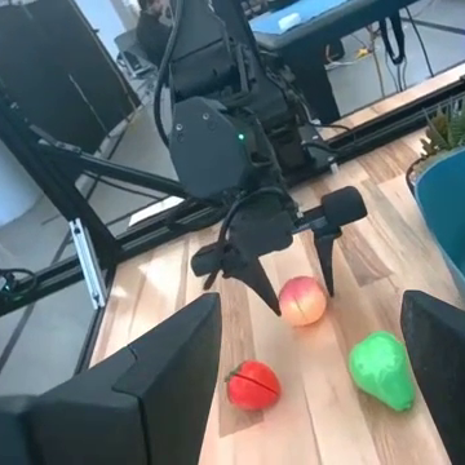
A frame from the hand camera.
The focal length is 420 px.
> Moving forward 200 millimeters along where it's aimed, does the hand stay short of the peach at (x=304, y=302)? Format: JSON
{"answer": true}
